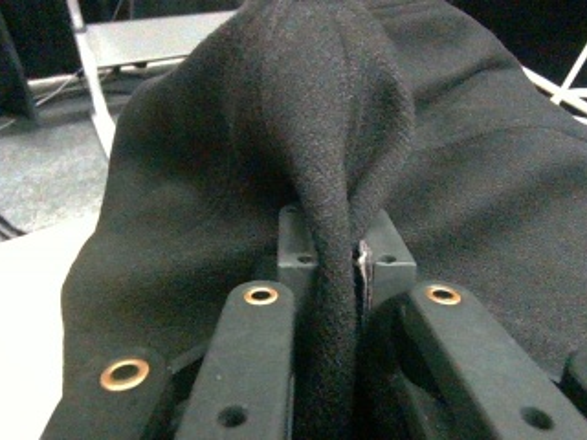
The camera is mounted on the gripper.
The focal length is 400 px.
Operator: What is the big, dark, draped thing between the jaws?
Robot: A piece of fabric
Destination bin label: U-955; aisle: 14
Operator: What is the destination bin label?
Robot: U-955
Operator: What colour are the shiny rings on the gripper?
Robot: Gold or copper
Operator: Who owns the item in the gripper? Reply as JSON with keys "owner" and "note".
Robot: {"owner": null, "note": "The photo doesn't show who owns it."}
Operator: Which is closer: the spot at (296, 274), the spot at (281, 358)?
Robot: spot at (281, 358)
